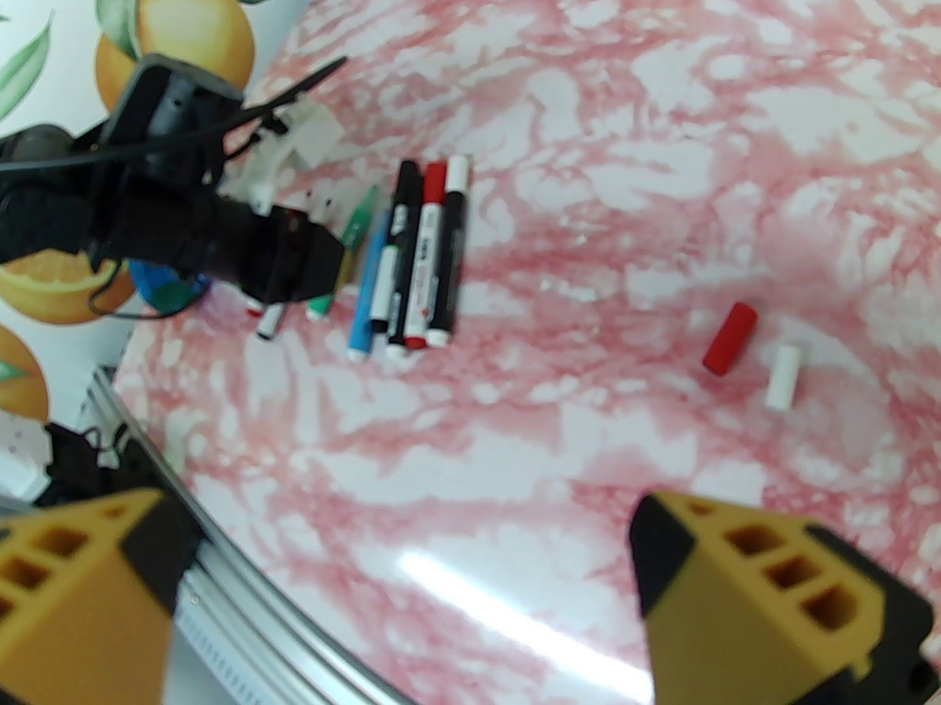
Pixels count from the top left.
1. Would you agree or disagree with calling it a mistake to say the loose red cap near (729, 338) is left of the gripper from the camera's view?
agree
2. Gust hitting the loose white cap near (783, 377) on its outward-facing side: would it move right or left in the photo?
left
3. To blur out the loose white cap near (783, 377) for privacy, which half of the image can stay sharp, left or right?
left
